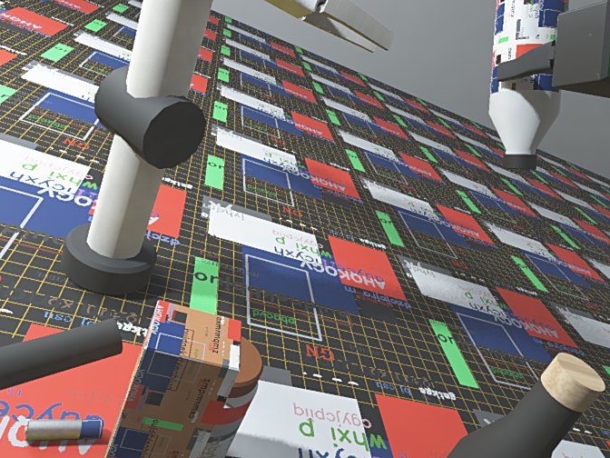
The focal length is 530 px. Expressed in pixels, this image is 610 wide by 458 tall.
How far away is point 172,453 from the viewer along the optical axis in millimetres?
286

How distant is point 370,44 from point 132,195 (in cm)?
42.4

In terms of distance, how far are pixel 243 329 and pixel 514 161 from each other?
1.089ft

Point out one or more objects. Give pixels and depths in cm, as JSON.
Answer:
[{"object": "bottle", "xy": [524, 96], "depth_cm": 44.6}, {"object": "battery", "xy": [63, 429], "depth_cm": 39.2}]

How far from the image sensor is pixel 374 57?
8.751 feet

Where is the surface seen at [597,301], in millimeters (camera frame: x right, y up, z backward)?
(652, -161, -1138)

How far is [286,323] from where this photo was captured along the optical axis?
0.625 metres

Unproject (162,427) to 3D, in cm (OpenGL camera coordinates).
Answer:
(-7.3, -10.3, -27.6)

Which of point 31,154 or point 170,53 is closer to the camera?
point 170,53

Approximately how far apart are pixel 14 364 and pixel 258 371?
6.15 inches

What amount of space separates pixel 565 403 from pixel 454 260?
0.731 m

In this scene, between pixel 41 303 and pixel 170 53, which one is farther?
pixel 41 303

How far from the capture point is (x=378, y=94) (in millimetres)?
2365

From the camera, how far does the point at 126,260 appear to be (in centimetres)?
55.3

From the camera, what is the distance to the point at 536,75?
442 millimetres

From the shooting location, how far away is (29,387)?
16.75 inches

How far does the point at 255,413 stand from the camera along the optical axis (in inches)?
19.25

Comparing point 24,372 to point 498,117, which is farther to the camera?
point 498,117
